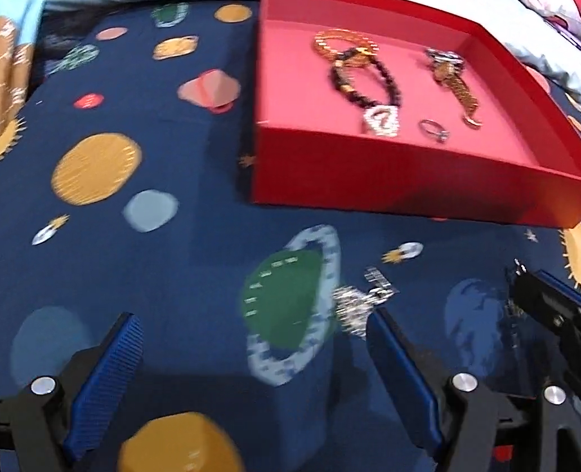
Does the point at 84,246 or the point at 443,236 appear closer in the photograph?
the point at 84,246

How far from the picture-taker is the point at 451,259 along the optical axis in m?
0.170

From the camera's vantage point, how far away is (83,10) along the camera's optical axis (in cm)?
28.1

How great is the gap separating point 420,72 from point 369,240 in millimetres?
204

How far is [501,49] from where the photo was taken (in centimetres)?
26.3

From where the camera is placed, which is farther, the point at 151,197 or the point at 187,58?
the point at 187,58

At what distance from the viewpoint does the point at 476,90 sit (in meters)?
0.283

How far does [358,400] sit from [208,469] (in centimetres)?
6.4

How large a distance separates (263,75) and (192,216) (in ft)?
0.246

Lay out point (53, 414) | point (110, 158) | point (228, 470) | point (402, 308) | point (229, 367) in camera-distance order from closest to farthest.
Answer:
point (53, 414)
point (228, 470)
point (229, 367)
point (402, 308)
point (110, 158)

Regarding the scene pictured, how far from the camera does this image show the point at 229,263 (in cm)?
15.1

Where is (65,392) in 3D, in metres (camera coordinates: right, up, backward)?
(-0.053, -0.040, -0.065)

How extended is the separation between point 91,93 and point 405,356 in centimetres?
25.0

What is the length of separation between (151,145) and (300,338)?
134mm

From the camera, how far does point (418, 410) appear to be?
7.6 centimetres

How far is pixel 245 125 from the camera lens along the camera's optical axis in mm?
202

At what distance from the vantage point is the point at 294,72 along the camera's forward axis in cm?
24.1

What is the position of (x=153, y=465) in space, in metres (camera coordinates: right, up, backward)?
(-0.048, -0.086, -0.100)

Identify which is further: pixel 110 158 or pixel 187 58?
pixel 187 58

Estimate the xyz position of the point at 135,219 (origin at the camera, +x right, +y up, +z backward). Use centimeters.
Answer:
(-7.4, 0.8, -15.5)

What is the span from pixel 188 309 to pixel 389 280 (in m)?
0.092

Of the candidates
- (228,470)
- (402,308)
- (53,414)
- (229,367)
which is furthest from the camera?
(402,308)

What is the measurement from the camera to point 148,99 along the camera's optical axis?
8.13 inches
